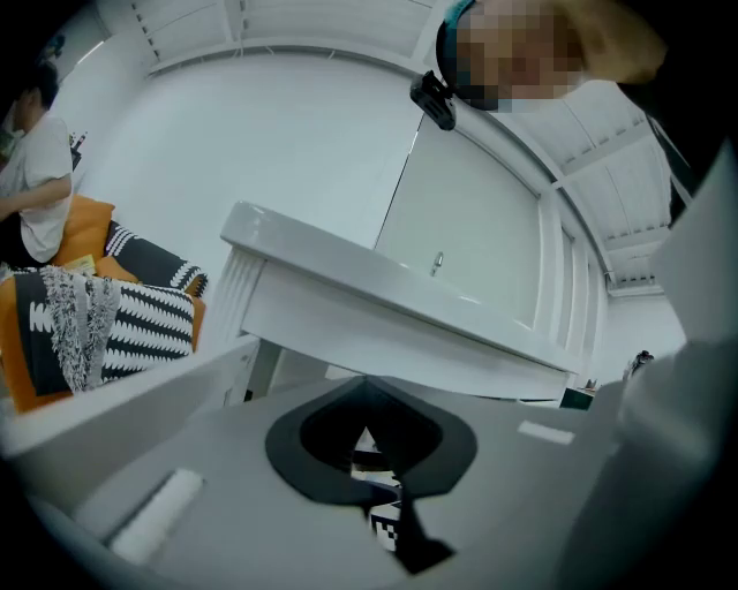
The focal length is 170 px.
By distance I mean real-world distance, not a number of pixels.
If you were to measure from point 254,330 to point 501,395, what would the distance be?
431 millimetres

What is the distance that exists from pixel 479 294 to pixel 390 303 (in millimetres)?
1096

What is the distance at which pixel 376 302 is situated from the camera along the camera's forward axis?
0.659 ft

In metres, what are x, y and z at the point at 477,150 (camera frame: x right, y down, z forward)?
(1.040, -1.292, 1.160)

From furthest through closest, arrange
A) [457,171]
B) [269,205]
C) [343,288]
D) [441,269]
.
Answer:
[457,171], [441,269], [269,205], [343,288]

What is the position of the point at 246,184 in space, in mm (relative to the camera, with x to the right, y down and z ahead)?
(-519, -467, 605)

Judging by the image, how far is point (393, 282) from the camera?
0.179m

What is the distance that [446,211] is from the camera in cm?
100.4

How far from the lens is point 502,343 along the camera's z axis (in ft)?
0.688

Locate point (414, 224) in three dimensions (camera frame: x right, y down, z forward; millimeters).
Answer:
(289, -387, 948)

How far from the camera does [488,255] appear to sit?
1055 mm

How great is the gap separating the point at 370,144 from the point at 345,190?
34.0 cm

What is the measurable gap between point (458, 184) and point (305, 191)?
106.6 centimetres

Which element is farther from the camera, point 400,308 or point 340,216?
point 340,216

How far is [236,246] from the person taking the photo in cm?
16.3

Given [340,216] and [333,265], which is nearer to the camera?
[333,265]

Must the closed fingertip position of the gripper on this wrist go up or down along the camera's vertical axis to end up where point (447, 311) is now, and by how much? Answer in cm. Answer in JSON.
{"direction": "up", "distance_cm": 2.9}

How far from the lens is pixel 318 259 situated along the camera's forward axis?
16.5 cm

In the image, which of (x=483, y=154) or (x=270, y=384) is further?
(x=483, y=154)

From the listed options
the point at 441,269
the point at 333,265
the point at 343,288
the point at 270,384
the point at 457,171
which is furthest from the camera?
the point at 457,171

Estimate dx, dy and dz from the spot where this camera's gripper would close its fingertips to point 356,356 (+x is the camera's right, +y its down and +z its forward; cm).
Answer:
(-1.7, 2.7, 9.4)

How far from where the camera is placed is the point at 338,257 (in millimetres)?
169

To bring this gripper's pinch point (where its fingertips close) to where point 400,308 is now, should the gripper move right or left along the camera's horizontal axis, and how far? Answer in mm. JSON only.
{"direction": "right", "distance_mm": 32}

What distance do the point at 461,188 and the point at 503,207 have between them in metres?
0.469

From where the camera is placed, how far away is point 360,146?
28.52 inches

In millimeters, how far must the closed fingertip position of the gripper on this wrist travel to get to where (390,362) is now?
112

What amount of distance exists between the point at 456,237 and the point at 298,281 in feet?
3.581
